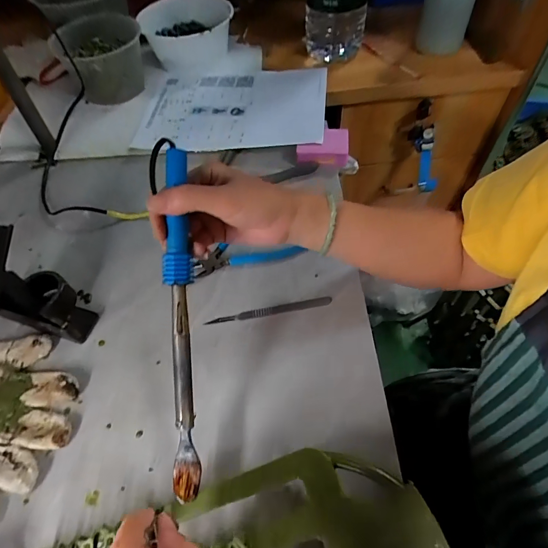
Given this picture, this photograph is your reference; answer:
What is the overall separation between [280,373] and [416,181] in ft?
2.055

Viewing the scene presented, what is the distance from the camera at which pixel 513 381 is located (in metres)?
0.302

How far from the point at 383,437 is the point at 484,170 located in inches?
25.62

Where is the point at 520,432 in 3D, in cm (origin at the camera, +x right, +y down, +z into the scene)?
(20.1, 12.9, 30.4)

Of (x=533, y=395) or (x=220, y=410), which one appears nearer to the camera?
(x=533, y=395)

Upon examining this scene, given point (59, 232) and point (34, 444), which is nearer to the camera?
point (34, 444)

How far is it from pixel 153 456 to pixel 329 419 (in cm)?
17.0

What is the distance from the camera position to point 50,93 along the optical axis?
74.0cm

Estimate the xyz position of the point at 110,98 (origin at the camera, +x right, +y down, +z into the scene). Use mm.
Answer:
(-289, -311, 659)

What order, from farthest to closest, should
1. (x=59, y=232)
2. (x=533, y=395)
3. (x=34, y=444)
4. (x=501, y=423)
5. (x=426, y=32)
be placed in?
(x=426, y=32), (x=59, y=232), (x=34, y=444), (x=501, y=423), (x=533, y=395)

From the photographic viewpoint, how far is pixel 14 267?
50.5 cm

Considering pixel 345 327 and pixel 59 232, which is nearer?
pixel 345 327

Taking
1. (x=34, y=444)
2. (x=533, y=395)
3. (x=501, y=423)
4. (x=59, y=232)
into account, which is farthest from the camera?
(x=59, y=232)

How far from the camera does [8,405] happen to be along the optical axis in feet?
1.236

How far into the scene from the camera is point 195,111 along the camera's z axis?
25.73 inches

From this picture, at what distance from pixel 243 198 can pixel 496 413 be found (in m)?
0.282

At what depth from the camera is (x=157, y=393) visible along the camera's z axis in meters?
0.385

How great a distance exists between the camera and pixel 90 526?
0.322 meters

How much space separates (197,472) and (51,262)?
347mm

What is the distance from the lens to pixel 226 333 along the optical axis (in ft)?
1.364

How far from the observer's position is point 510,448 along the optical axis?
0.312 metres

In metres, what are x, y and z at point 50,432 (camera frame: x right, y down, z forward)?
(-0.217, 0.154, 0.362)

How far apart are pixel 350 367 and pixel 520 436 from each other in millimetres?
148
